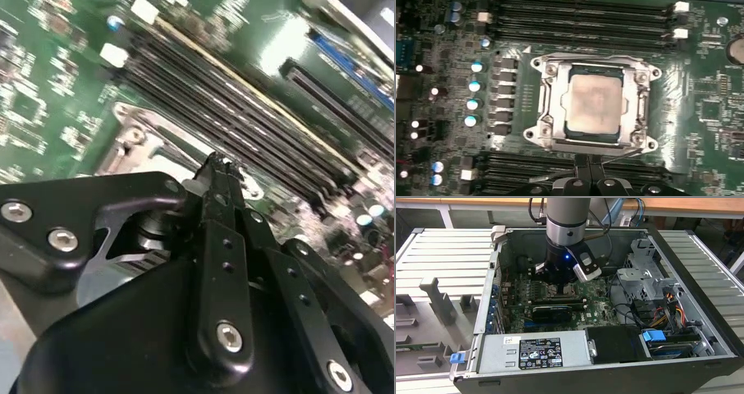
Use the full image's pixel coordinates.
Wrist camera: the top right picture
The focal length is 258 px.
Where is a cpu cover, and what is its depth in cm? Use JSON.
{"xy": [551, 103], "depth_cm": 19.5}
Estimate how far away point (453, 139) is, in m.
0.20
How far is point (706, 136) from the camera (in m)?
0.20
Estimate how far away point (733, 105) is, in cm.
20.0
